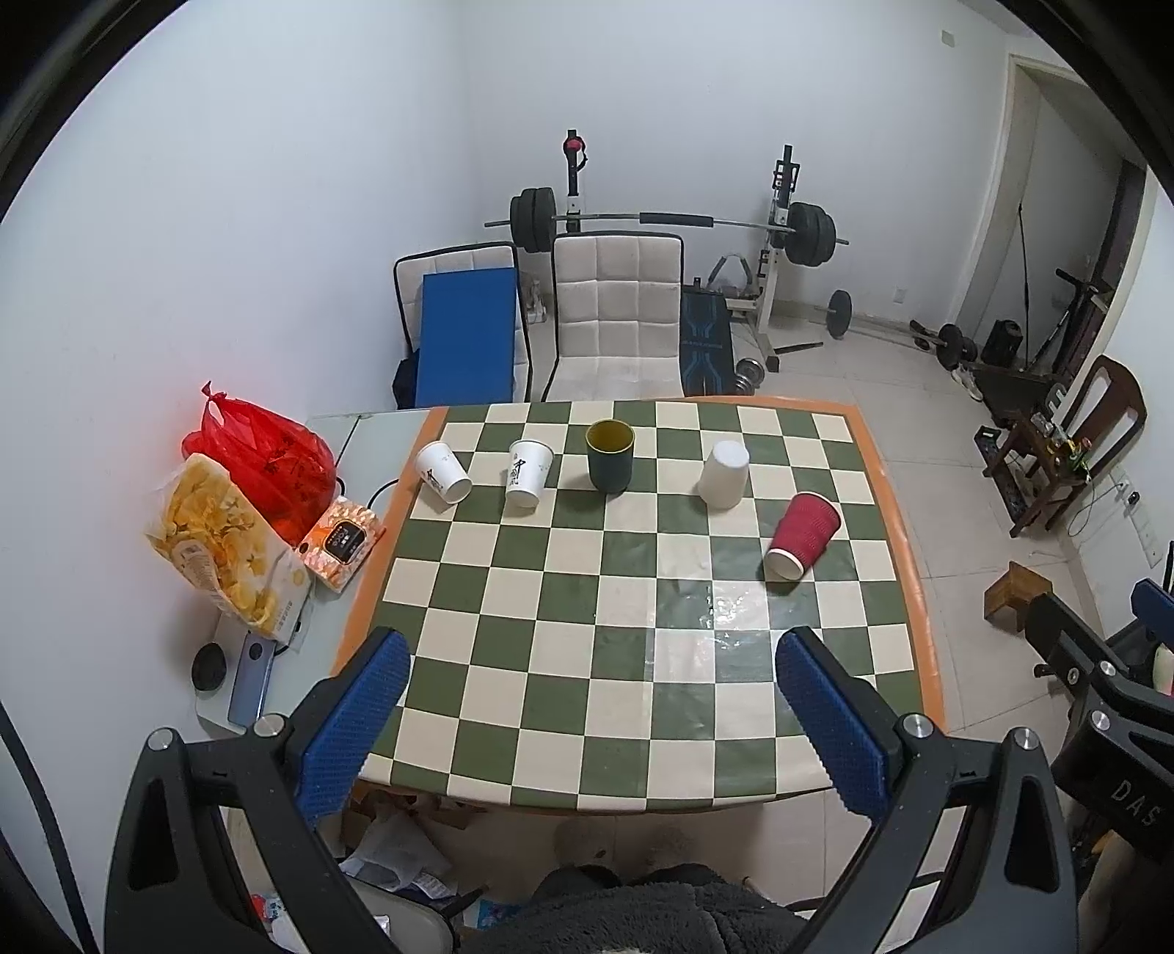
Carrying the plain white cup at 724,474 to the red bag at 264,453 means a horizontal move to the left in the frame.
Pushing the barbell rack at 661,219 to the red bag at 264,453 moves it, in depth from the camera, closer
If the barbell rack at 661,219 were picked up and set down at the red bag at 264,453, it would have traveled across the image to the left.
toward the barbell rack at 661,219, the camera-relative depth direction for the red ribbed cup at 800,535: farther
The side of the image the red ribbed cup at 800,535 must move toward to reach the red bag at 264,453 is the left.
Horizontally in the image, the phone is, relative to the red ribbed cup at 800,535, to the left.
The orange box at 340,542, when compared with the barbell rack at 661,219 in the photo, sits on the left.
